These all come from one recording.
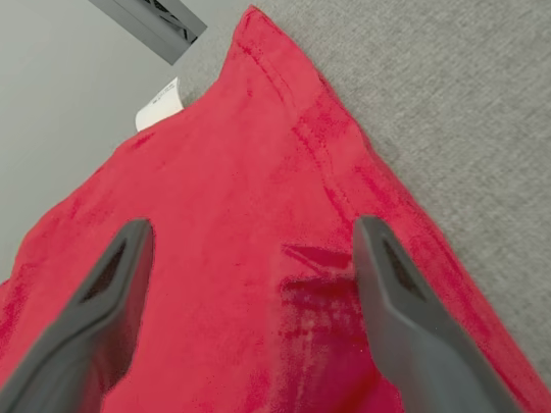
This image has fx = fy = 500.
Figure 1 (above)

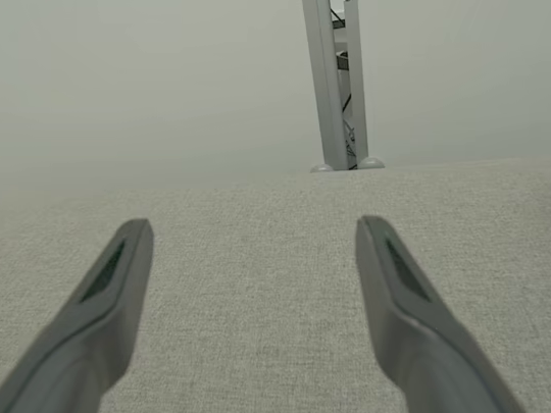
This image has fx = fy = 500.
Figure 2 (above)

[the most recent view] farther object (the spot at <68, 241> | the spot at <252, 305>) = The spot at <68, 241>.
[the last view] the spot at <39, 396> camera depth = 6 cm.
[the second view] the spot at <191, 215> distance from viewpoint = 42 cm.
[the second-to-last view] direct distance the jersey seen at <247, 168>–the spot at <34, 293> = 14 cm.
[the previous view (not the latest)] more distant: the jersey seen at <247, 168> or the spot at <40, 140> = The spot at <40, 140>.
